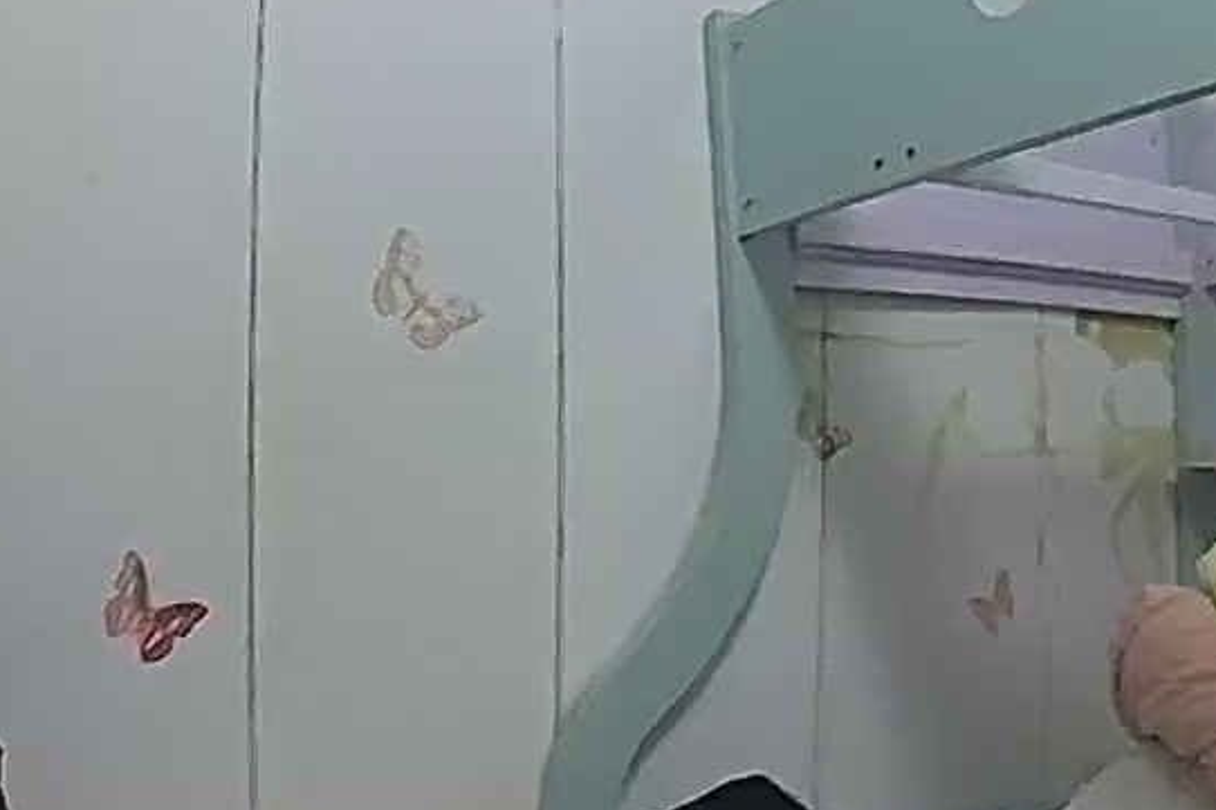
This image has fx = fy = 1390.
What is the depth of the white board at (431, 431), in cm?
183.3
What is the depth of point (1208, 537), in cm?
209.5
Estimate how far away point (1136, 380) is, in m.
2.095
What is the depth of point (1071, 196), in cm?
153.5
